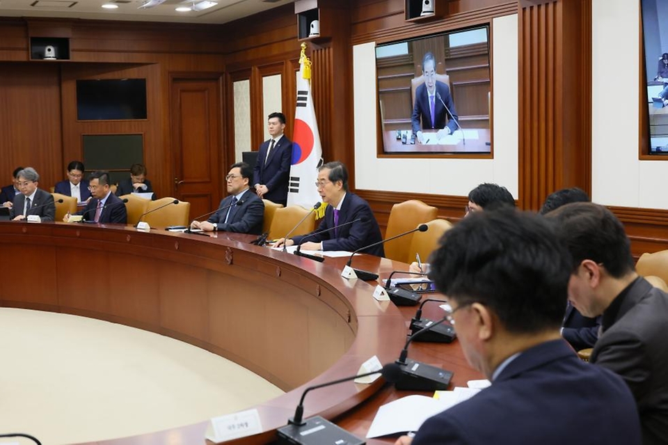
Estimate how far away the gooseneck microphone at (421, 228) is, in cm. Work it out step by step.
Opposite edges: (347, 262), (427, 230)
Real size across the line of sight ≈ 39.2 cm
Apparent size = √((427 − 347)² + (262 − 230)²) = 86 px
Focal length ≈ 800 px
Distance = focal length × real size ÷ apparent size = 800 × 39.2 ÷ 86 = 364.7 cm
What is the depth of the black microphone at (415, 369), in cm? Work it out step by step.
Opposite edges: (431, 321), (431, 391)
Real size across the line of sight ≈ 17.7 cm
Apparent size = 391 − 321 = 70 px
Distance = focal length × real size ÷ apparent size = 800 × 17.7 ÷ 70 = 202.3 cm
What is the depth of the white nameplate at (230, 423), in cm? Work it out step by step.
Opposite edges: (205, 435), (261, 422)
Real size across the line of sight ≈ 11.7 cm
Apparent size = √((261 − 205)² + (435 − 422)²) = 57 px
Distance = focal length × real size ÷ apparent size = 800 × 11.7 ÷ 57 = 164.2 cm
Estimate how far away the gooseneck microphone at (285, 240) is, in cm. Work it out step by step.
Opposite edges: (325, 202), (282, 247)
Real size across the line of sight ≈ 39.6 cm
Apparent size = √((325 − 282)² + (247 − 202)²) = 62 px
Distance = focal length × real size ÷ apparent size = 800 × 39.6 ÷ 62 = 511.0 cm
